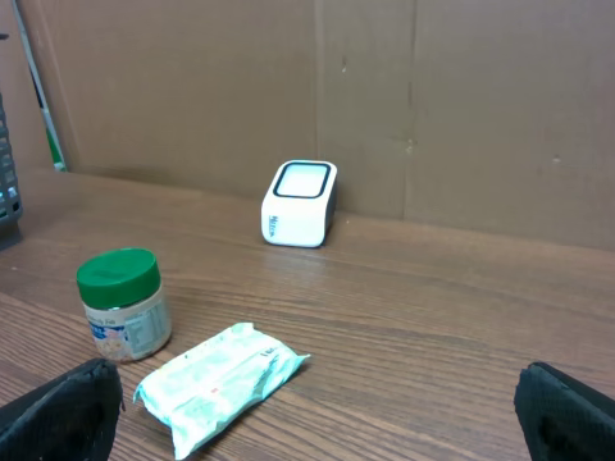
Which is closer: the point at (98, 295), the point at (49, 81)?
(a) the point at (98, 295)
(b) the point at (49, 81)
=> a
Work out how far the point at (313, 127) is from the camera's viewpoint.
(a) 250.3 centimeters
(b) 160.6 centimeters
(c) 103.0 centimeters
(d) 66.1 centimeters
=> d
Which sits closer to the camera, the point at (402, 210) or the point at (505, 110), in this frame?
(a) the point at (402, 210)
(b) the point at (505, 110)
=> b
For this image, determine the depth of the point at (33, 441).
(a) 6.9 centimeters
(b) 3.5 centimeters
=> a
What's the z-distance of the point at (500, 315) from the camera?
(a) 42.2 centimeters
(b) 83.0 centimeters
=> a
